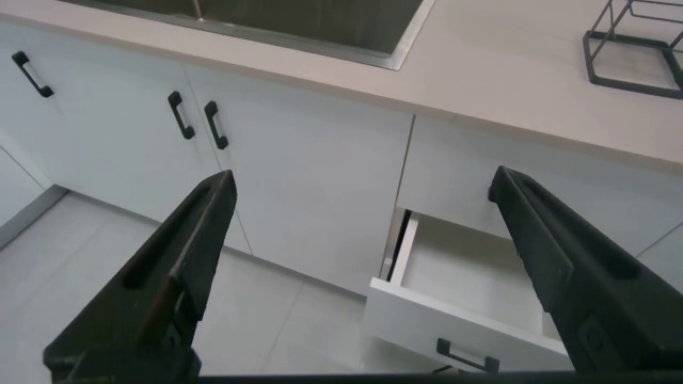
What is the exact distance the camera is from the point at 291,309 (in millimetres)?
1012

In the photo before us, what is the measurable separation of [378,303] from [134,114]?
23.58 inches

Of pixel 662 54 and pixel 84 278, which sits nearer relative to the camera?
pixel 662 54

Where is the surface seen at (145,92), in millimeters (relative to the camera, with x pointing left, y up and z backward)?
(349, 189, -634)

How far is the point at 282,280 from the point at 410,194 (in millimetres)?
610

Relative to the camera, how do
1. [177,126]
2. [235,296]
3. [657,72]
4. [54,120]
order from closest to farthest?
[657,72], [177,126], [54,120], [235,296]

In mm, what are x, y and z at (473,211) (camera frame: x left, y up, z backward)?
(-230, -27, -576)

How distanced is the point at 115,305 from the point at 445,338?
23.70 inches

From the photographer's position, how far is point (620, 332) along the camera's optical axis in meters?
0.069

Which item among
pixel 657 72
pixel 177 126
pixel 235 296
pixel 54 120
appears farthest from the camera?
pixel 235 296

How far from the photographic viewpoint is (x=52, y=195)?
117.9 centimetres

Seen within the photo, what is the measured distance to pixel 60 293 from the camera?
1015 millimetres

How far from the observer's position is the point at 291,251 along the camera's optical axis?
90.3 cm

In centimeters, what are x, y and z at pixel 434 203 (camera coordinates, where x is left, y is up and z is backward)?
(-16.9, -1.3, -59.1)

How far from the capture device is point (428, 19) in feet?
1.967

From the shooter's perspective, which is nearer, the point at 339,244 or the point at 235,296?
the point at 339,244

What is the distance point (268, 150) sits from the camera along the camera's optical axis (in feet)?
2.086

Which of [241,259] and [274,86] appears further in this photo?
[241,259]

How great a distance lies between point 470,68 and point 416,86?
4.40 inches

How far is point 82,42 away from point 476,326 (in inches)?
31.57

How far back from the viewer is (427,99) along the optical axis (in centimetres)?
45.3

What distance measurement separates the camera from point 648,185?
0.435m

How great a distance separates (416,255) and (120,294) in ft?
2.377
